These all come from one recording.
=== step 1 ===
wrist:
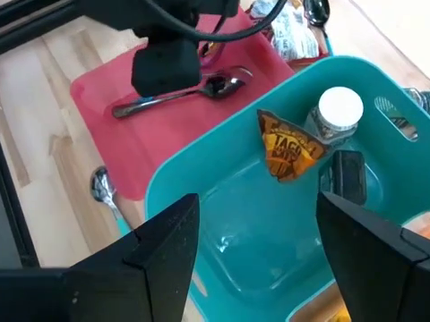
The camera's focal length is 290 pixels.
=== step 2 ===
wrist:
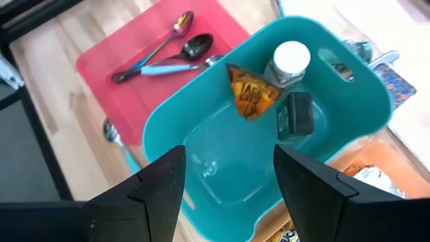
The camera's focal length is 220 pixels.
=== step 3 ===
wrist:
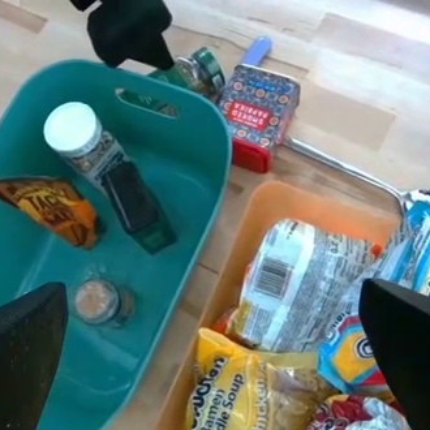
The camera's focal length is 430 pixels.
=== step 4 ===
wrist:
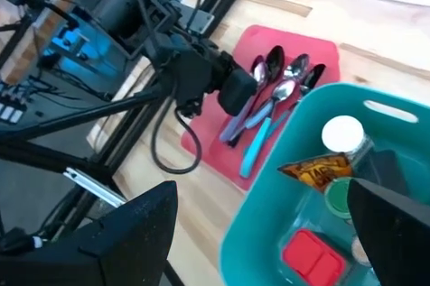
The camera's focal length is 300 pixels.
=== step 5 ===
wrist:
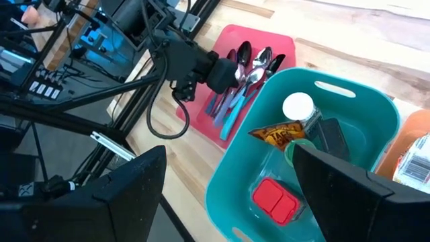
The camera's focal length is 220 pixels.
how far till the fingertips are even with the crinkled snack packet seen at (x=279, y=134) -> 23.1 centimetres
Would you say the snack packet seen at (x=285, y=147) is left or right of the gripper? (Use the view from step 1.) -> right
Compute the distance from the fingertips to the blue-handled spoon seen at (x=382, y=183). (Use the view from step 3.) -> 33.5 centimetres
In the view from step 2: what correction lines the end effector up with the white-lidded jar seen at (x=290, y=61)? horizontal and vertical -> 8.8 centimetres right, then 2.7 centimetres up
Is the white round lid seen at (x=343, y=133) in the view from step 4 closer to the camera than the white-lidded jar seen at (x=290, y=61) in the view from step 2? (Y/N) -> N
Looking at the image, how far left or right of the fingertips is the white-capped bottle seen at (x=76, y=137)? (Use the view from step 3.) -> 9.6 centimetres left
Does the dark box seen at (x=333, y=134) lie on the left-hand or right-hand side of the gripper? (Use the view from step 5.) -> right
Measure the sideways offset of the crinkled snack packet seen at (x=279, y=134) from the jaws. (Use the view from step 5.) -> 9.5 centimetres right
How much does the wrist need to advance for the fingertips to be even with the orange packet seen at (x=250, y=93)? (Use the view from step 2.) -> 21.4 centimetres
